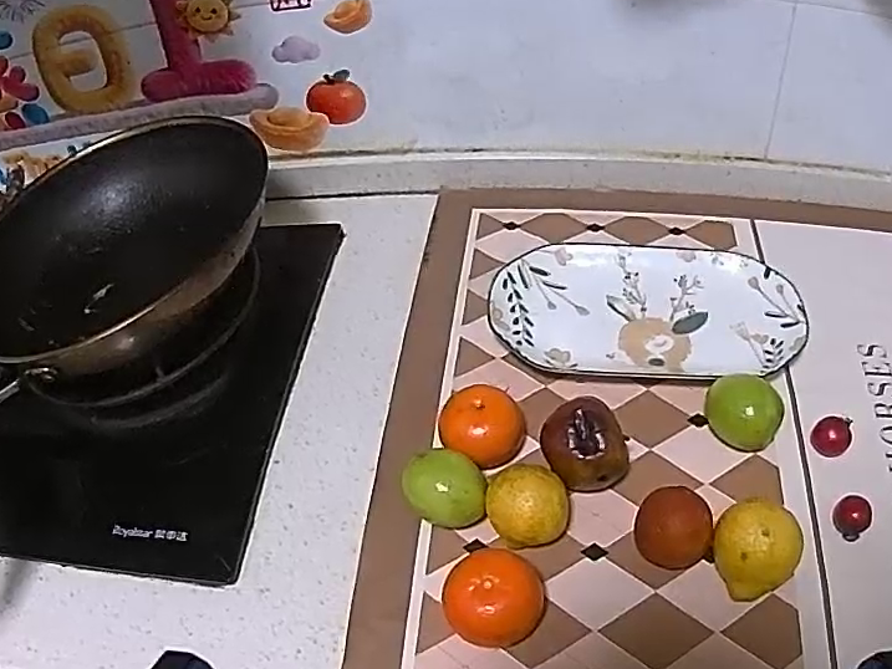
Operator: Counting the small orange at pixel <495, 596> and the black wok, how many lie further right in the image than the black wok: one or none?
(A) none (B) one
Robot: (B)
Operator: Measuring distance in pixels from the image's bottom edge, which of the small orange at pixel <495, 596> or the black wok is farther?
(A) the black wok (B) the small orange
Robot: (A)
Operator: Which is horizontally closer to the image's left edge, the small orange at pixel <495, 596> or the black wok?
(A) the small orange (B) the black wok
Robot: (B)
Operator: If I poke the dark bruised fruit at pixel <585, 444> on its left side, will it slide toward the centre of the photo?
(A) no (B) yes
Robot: (A)
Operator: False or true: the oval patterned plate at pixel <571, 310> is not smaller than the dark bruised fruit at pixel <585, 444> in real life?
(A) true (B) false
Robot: (A)
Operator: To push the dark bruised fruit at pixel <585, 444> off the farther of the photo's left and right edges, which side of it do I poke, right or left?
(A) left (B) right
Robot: (B)
